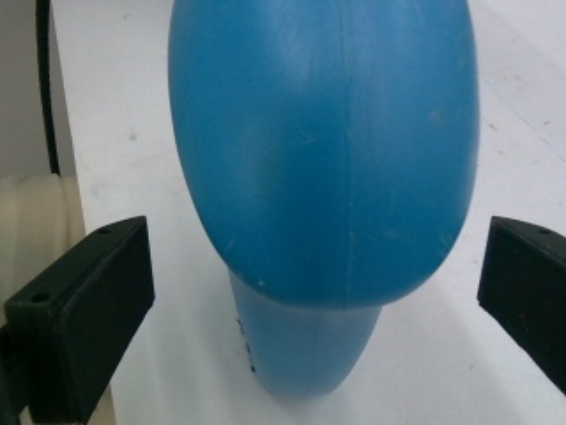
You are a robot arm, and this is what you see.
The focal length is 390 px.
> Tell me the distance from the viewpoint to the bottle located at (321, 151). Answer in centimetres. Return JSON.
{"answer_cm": 4.9}
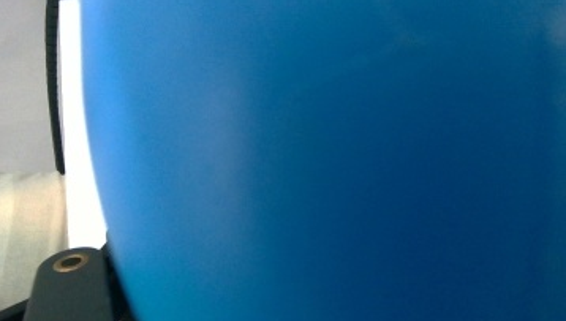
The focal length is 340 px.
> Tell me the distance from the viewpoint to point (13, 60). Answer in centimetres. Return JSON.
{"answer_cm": 102.7}
